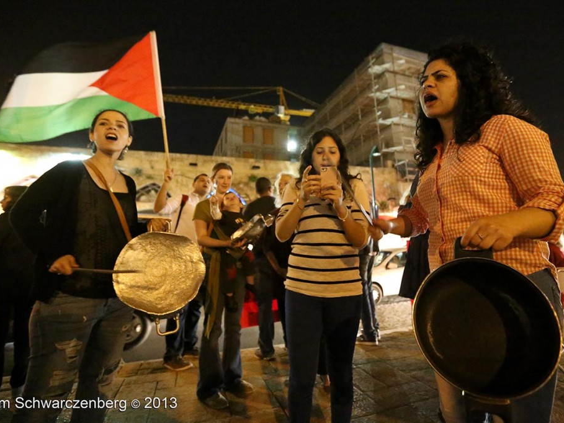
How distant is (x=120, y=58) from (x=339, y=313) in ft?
13.5

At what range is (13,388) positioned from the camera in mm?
2942

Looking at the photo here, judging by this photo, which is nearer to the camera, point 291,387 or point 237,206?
point 291,387

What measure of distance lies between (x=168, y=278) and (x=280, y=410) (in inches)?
71.5

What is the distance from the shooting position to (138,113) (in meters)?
3.47

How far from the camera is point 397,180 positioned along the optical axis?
2346 centimetres

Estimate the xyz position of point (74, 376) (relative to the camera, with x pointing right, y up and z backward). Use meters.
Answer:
(-1.23, -0.98, -1.61)

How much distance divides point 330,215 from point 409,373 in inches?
102

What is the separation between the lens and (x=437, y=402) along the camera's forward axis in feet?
9.12

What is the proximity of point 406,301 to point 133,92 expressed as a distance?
8526mm

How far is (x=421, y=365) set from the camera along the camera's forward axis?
11.9 ft

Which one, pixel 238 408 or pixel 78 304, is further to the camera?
pixel 238 408

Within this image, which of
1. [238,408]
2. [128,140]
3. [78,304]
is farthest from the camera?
[238,408]

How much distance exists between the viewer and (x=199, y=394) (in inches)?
107

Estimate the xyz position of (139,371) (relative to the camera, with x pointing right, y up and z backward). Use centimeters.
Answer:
(-181, -203, -352)

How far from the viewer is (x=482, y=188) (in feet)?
4.33

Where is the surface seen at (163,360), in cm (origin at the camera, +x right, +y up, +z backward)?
(-160, -201, -373)

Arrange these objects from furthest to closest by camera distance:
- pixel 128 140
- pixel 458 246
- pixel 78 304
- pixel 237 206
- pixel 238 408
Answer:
pixel 237 206 > pixel 238 408 > pixel 128 140 > pixel 78 304 > pixel 458 246

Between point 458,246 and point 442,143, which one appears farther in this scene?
point 442,143

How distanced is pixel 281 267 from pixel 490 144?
258 centimetres

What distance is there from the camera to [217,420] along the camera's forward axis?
97.2 inches

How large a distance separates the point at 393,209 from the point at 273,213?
875 cm

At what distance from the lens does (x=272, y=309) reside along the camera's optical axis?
13.1ft
